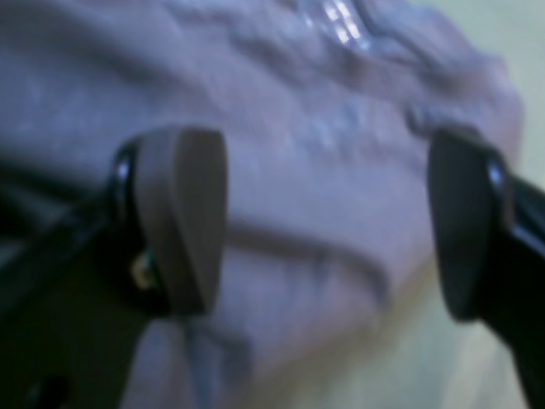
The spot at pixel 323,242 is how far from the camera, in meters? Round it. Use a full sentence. The distance between the lens and the spot at pixel 323,242 is 0.23 m.
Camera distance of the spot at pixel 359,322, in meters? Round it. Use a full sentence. From where the picture was taken, the spot at pixel 359,322 is about 0.23 m away.
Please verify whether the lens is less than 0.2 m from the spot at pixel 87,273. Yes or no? yes
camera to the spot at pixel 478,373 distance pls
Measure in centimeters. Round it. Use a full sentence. The z-distance from the camera to the spot at pixel 478,373 is 23 cm.
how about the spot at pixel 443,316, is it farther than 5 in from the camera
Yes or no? yes
